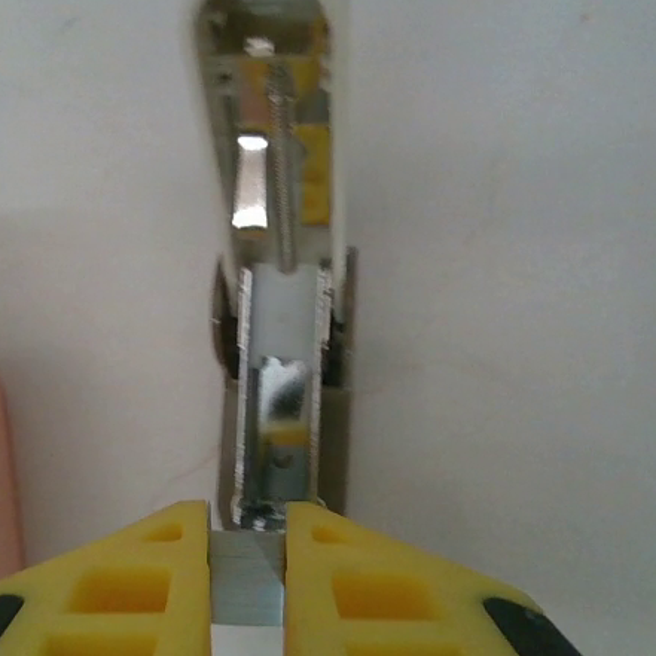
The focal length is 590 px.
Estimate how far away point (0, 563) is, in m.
0.124
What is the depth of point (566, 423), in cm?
11.9
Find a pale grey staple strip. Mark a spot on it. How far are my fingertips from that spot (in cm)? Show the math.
Where the fingertips would meet: at (250, 535), depth ≈ 9.4 cm
Pale grey staple strip: at (250, 592), depth ≈ 8.3 cm
Forward = object depth − fingertip depth = 8.3 − 9.4 = -1.1 cm
Right of the fingertips ≈ 0.0 cm
Down from the fingertips ≈ 0.5 cm
Distance = √(forward² + right² + down²) = √((-1.1)² + 0.0² + 0.5²) = 1.2 cm
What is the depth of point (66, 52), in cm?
15.0
